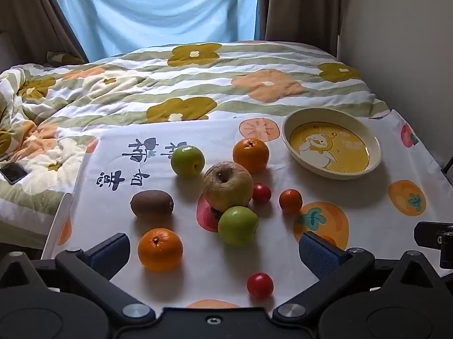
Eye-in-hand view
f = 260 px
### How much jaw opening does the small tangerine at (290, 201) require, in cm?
around 3.6 centimetres

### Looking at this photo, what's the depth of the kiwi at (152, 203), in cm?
around 36.8 centimetres

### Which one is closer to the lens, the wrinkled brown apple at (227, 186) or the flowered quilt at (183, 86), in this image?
the wrinkled brown apple

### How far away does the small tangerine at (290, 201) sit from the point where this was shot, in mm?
around 367 millimetres

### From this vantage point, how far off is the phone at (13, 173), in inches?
around 29.6 inches

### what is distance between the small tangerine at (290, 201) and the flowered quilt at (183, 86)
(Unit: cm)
around 82.4 centimetres

